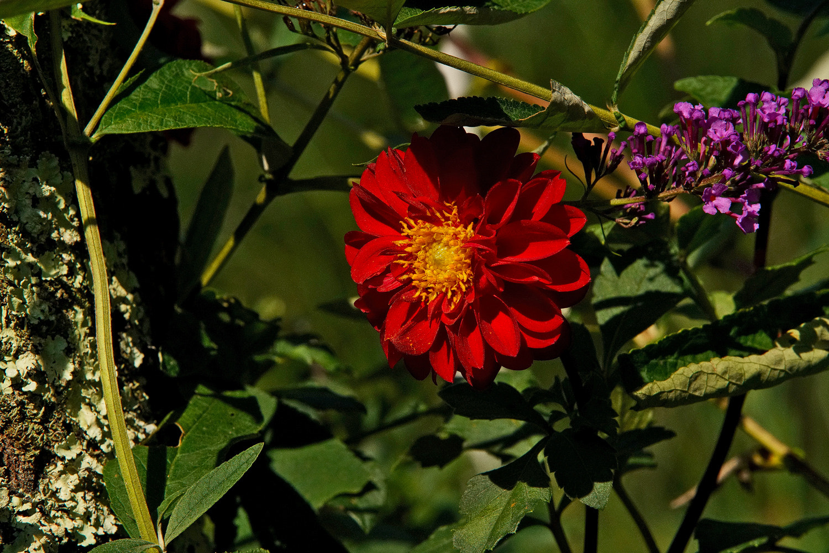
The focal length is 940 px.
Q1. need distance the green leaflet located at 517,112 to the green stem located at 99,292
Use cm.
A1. Best guess: 16.5 centimetres.

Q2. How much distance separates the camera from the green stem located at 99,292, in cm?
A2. About 34.3 centimetres.

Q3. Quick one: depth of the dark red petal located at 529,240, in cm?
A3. Roughly 32.6 centimetres from the viewpoint.

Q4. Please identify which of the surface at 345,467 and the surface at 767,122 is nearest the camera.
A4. The surface at 767,122 sits closer.

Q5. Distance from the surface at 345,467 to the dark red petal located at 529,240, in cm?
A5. Roughly 17.5 centimetres in a straight line.

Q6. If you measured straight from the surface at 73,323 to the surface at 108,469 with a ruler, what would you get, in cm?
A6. Somewhere around 5.8 centimetres.

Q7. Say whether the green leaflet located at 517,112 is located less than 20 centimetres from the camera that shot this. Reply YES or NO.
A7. NO.

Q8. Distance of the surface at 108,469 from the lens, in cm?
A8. It's about 35.3 centimetres away.

